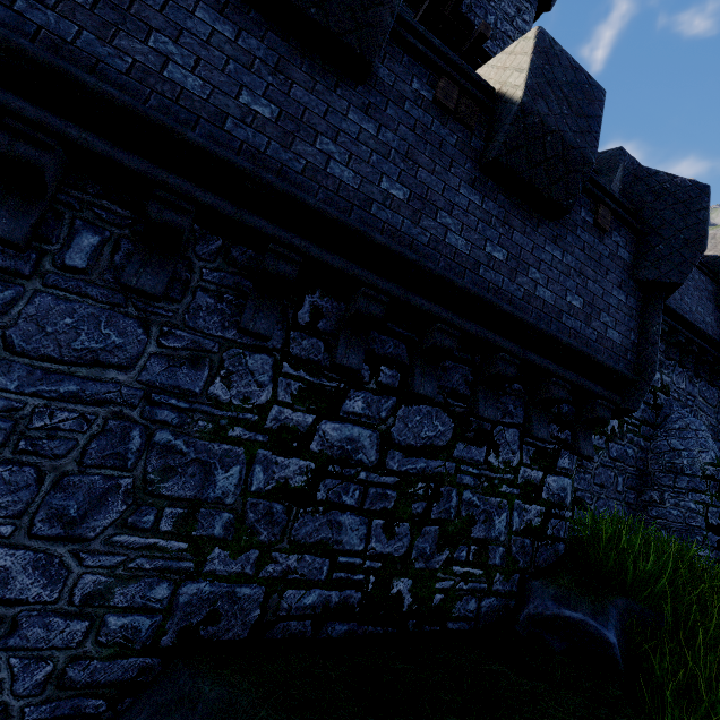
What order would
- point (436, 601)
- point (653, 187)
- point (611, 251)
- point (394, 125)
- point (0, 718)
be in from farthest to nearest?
point (653, 187) → point (611, 251) → point (436, 601) → point (394, 125) → point (0, 718)

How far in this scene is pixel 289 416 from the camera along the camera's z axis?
12.0 ft

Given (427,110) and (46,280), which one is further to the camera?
(427,110)

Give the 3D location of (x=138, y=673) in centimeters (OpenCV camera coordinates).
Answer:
(-181, 256, 296)

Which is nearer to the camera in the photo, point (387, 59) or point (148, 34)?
point (148, 34)

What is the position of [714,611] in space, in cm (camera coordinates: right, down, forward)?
(428, 304, 437)

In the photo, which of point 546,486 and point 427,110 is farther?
point 546,486

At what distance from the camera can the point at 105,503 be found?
2.96m

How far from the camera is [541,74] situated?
168 inches

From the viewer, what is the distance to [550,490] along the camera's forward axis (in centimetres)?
518

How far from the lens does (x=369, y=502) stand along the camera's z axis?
13.0ft

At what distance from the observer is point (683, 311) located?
11686mm

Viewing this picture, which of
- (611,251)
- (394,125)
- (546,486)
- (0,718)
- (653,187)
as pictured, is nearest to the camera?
(0,718)

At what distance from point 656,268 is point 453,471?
4.53 meters

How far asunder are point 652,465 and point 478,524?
961cm

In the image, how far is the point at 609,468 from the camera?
10.2 metres

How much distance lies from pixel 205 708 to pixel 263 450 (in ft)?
6.13

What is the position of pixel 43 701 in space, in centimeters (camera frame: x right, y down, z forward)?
(-236, 255, 270)

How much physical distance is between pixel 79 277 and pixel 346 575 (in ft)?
12.3

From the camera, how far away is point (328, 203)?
3.52 metres

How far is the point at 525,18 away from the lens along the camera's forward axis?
1314cm

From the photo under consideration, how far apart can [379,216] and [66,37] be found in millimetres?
2777

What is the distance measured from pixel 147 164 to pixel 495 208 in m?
3.75
